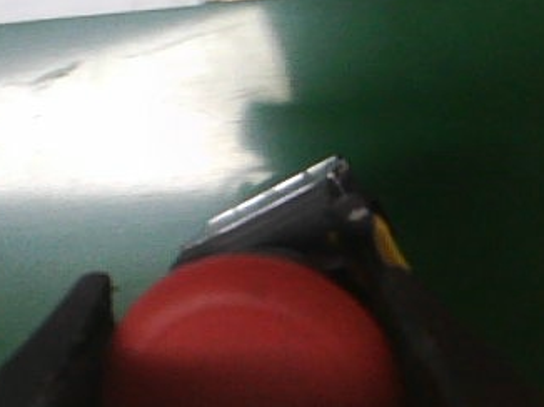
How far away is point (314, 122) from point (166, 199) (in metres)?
0.05

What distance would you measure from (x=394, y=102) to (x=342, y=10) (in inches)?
1.20

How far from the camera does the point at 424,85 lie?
0.23 m

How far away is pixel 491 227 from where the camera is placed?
0.781 ft

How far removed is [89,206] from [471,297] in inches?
4.44

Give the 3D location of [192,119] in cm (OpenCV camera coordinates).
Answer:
(-2.3, -2.5, 23.9)

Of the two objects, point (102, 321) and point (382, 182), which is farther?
point (382, 182)

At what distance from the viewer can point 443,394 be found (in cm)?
8.6

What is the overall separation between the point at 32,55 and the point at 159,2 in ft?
0.27

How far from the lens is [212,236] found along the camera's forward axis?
128 millimetres

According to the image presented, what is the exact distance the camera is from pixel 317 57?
236 mm

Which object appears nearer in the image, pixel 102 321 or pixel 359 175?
pixel 102 321

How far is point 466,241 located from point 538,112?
4.2 cm

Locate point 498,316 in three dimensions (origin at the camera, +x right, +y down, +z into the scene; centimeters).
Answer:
(6.3, 3.1, 24.0)

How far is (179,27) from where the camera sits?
23.6 cm

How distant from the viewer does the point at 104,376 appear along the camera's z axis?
0.10 m

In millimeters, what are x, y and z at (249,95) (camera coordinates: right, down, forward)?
(-7, -31, 237)

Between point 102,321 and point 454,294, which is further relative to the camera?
point 454,294

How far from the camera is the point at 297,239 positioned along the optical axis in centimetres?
12.5

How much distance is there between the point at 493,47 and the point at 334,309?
160 mm

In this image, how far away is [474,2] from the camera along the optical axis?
0.763 ft
